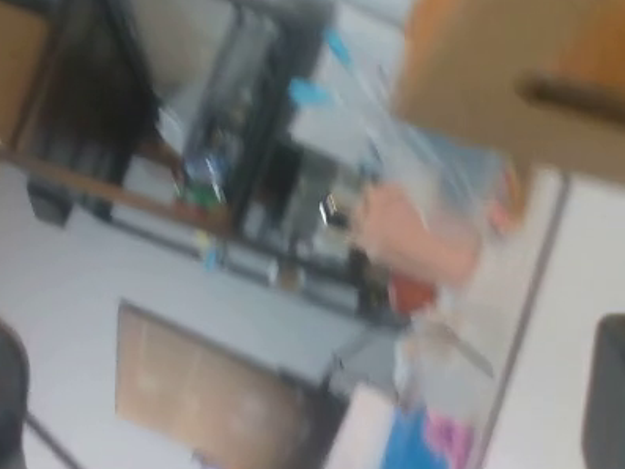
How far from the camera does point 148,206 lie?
199.2 centimetres

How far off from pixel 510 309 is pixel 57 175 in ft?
4.09

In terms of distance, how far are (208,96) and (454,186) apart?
99.5cm

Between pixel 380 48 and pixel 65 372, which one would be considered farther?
pixel 65 372

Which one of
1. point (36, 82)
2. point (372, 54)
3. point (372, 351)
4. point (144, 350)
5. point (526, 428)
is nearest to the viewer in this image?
point (526, 428)

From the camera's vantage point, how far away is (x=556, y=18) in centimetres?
20.1

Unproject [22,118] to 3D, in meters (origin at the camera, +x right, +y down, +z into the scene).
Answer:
(-0.605, -0.243, 1.975)

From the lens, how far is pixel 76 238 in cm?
292.9

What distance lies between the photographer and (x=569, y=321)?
2.813 feet

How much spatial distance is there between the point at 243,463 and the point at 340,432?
38.9cm

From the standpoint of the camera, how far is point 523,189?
116.5 centimetres

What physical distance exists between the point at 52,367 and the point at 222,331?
1.732 ft

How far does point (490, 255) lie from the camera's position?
1.22 m

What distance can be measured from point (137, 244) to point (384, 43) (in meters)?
1.66

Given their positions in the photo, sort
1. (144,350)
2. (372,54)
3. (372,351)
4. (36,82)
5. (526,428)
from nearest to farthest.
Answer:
(526,428) → (144,350) → (372,54) → (36,82) → (372,351)

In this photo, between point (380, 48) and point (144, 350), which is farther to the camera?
point (380, 48)

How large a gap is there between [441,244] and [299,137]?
30.1 centimetres

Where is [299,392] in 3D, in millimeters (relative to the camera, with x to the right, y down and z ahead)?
(-15, 181, 1096)

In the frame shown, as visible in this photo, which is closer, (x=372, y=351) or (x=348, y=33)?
(x=348, y=33)

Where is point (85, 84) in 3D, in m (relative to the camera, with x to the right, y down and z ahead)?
(-0.552, -0.367, 2.296)

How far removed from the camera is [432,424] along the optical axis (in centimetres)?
100.0

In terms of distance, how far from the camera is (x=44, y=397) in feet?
9.57

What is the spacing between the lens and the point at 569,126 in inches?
9.68
